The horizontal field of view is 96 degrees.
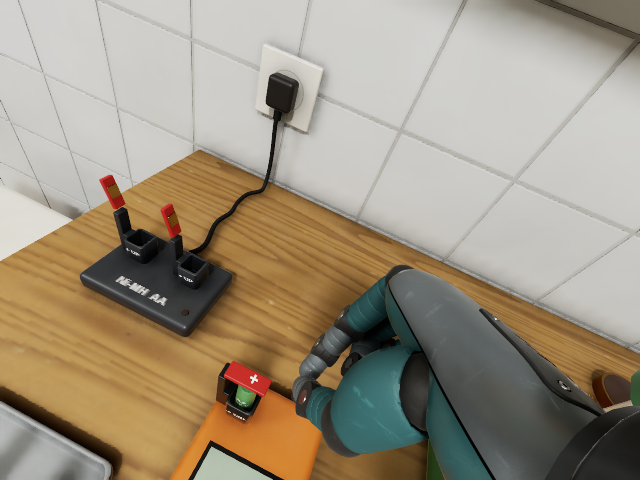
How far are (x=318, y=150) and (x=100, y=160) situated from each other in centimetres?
49.6

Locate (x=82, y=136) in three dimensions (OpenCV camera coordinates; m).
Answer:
(-0.480, -0.209, 0.584)

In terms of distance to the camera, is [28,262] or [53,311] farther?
[28,262]

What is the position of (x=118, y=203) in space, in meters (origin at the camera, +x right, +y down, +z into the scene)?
(-0.183, -0.033, 0.263)

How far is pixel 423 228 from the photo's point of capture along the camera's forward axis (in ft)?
1.47

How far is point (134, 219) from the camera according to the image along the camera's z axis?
35.6cm

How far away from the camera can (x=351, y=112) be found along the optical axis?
38.1cm

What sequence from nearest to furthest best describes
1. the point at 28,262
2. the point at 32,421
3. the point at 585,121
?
the point at 32,421 < the point at 28,262 < the point at 585,121

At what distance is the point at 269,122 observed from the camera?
1.406ft

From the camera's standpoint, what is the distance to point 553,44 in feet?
0.92

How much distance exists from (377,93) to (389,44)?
0.05 metres

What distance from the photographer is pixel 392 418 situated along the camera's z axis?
0.287 ft

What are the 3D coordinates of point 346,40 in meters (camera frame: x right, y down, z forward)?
(0.031, -0.231, 0.335)

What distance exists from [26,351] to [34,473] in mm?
93

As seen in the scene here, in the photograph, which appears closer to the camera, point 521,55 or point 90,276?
point 90,276

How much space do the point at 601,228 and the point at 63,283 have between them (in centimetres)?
61.0

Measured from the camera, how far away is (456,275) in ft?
1.49

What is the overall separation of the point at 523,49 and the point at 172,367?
1.485 ft

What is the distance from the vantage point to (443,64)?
1.042 feet

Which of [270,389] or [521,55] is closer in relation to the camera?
[270,389]

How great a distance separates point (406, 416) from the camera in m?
0.09

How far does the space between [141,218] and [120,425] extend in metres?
0.23

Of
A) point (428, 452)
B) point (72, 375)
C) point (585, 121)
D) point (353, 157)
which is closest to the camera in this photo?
point (72, 375)
